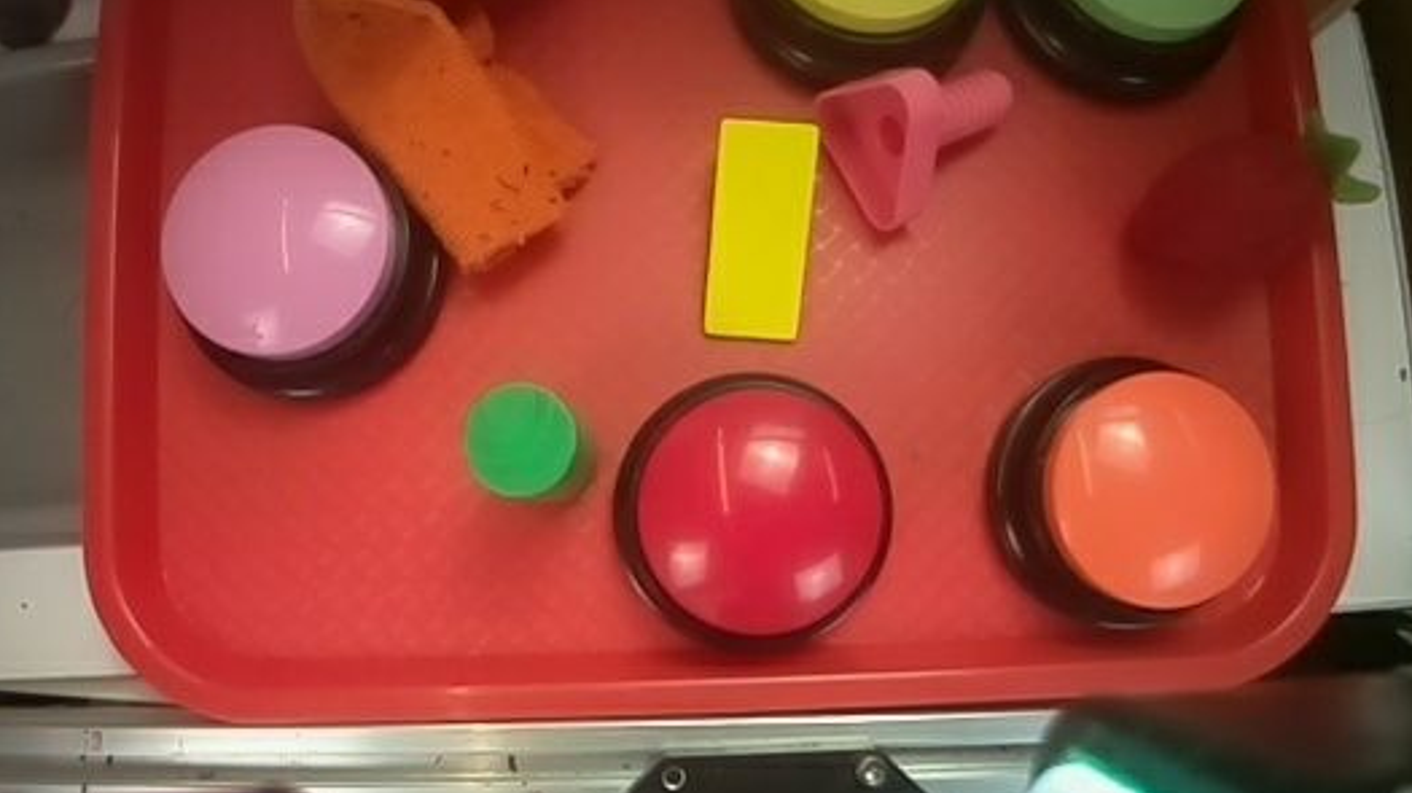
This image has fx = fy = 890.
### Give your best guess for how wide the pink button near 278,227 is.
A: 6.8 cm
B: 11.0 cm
A

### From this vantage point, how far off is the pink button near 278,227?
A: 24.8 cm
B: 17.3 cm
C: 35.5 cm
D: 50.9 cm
A

